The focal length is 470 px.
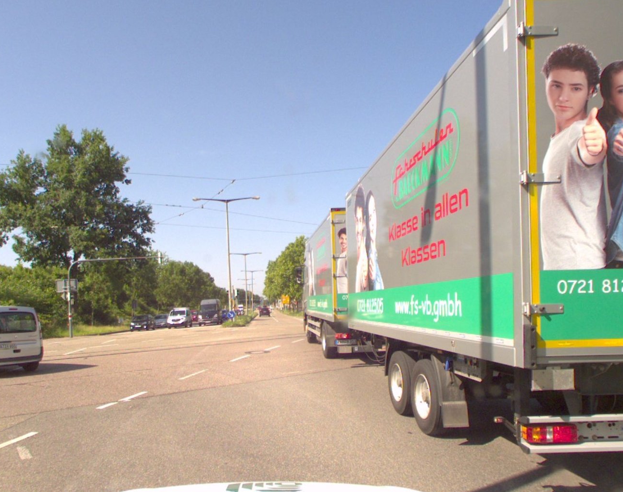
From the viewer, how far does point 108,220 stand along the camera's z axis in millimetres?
49675

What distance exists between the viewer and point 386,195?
6.79 m

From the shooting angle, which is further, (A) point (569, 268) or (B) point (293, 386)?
(B) point (293, 386)

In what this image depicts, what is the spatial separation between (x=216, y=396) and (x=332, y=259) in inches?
166

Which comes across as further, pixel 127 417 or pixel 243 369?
pixel 243 369

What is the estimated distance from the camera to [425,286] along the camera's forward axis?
16.7 feet

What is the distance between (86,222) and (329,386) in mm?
47854

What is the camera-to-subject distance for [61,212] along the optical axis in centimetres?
4774

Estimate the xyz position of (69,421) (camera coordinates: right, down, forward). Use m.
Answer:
(-3.58, 2.54, 6.27)

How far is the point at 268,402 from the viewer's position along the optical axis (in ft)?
23.3

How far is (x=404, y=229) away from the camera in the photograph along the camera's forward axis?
5855mm

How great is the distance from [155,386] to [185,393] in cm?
128

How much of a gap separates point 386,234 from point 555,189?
10.9ft

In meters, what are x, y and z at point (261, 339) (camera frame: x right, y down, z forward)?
(-2.25, 4.08, 20.19)

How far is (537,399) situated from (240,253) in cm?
6862

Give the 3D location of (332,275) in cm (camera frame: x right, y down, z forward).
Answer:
(43, 69, 1068)

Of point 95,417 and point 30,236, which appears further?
point 30,236

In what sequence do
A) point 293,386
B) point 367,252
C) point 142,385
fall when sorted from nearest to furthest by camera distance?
point 367,252, point 293,386, point 142,385

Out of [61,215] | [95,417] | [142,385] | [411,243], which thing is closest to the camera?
[411,243]

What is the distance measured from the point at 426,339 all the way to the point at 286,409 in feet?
8.74

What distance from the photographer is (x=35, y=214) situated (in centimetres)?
4224

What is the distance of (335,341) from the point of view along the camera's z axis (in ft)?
39.7

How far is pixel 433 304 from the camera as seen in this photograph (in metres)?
4.94
